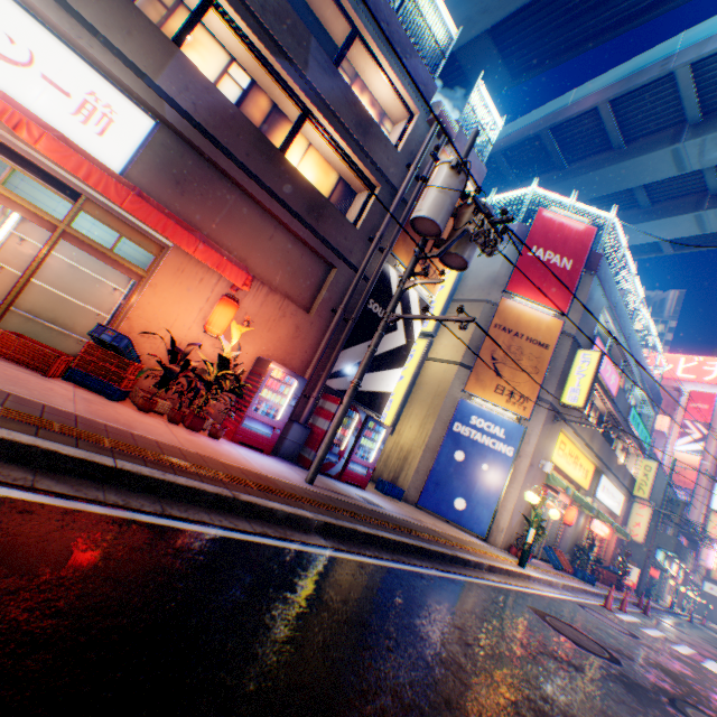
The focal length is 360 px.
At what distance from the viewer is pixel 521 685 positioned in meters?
3.60

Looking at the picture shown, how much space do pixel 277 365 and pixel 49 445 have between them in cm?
536

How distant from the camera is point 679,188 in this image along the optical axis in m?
23.4

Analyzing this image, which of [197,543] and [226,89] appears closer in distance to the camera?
[197,543]

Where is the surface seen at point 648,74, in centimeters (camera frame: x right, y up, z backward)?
(1539, 1509, -1905)

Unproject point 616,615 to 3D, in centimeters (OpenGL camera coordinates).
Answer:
(858, -854, -1191)

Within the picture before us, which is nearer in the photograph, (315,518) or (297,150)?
(315,518)

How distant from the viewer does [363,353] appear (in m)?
11.1

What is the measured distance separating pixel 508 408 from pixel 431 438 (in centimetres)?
315

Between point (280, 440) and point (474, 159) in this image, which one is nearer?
point (280, 440)

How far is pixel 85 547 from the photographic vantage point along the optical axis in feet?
8.20

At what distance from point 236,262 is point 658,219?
29.1 metres

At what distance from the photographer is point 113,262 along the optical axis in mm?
7242

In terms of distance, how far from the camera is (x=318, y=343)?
1026 centimetres

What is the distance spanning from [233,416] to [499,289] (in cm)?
1211

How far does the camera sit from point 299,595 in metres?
3.26

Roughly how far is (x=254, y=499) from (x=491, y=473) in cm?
1087

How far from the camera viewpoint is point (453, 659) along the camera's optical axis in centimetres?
345

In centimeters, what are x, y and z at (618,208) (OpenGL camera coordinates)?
(1923, 1104, -2647)

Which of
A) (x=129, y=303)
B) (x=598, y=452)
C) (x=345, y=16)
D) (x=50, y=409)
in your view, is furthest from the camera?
(x=598, y=452)

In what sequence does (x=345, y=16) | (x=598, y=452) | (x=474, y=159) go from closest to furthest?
(x=345, y=16), (x=474, y=159), (x=598, y=452)

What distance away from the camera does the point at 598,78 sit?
858 inches

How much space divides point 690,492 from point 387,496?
180 feet
